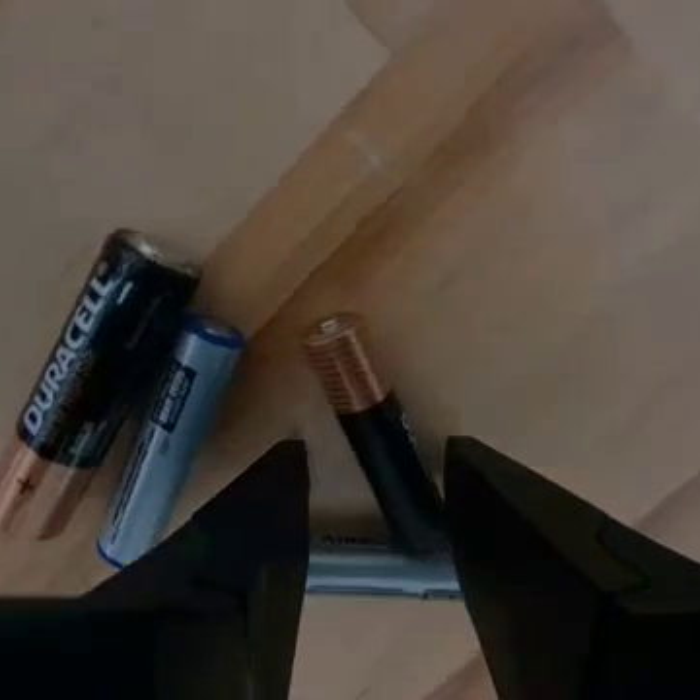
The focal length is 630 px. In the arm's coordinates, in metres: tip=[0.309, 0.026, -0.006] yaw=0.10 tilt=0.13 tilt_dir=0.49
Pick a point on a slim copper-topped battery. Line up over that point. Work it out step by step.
Slim copper-topped battery: at (366, 432)
Where the gripper would land: (371, 465)
Offset right in the picture ≈ -0.004 m
Offset up in the picture ≈ 0.011 m
Picture right, in the arm's axes = (cos(yaw), sin(yaw)) = (cos(0.10), sin(0.10)) = (0.995, 0.100)
Picture up, in the arm's axes = (-sin(yaw), cos(yaw)) = (-0.100, 0.995)
Move = offset right × picture right + offset up × picture up = -0.004 × (0.995, 0.100) + 0.011 × (-0.100, 0.995) = (-0.005, 0.011) m
New position = tip + move = (0.309, 0.026) + (-0.005, 0.011) = (0.304, 0.037) m
Length of the move = √((-0.005)² + 0.011²) = 0.012 m
Lined up before moving (within 0.02 m)? 0.012 < 0.02, so yes
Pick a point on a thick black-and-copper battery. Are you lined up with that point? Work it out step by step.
Thick black-and-copper battery: at (76, 380)
Where the gripper would land: (371, 465)
Offset right in the picture ≈ -0.045 m
Offset up in the picture ≈ 0.023 m
Picture right, in the arm's axes = (cos(yaw), sin(yaw)) = (cos(0.10), sin(0.10)) = (0.995, 0.100)
Picture up, in the arm's axes = (-sin(yaw), cos(yaw)) = (-0.100, 0.995)
Move = offset right × picture right + offset up × picture up = -0.045 × (0.995, 0.100) + 0.023 × (-0.100, 0.995) = (-0.047, 0.018) m
New position = tip + move = (0.309, 0.026) + (-0.047, 0.018) = (0.262, 0.044) m
Length of the move = √((-0.047)² + 0.018²) = 0.050 m
Lined up (within 0.02 m)? 0.050 ≥ 0.02, so no
